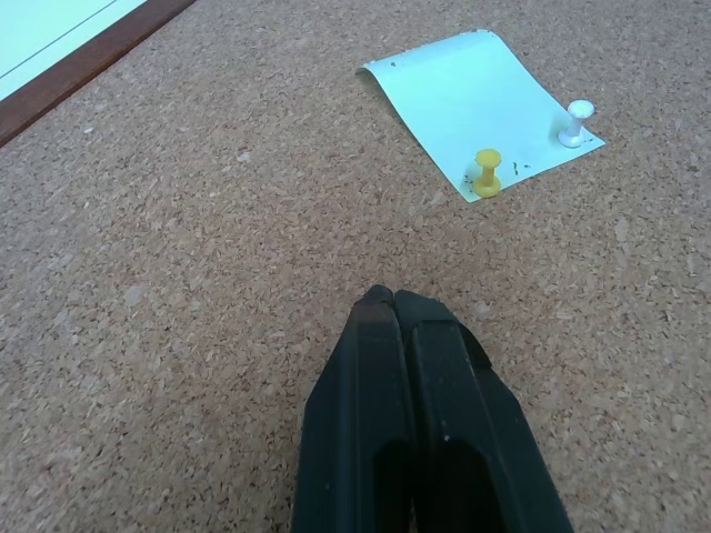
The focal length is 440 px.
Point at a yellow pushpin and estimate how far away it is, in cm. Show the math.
Position in the image: (487, 185)
Opposite edges: (486, 197), (488, 149)
Span in the image = sqrt((488 - 486)**2 + (197 - 149)**2) = 48 px
Real span ~ 1.3 cm
Distance = focal length * real span / span in the image = 440 * 1.3 / 48 = 11.9 cm
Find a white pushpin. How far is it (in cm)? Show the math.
Position in the image: (581, 110)
Opposite edges: (567, 145), (583, 100)
Span in the image = sqrt((583 - 567)**2 + (145 - 100)**2) = 48 px
Real span ~ 1.4 cm
Distance = focal length * real span / span in the image = 440 * 1.4 / 48 = 12.8 cm
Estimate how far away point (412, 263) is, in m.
0.115
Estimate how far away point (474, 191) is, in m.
0.127
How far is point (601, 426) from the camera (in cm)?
9.1
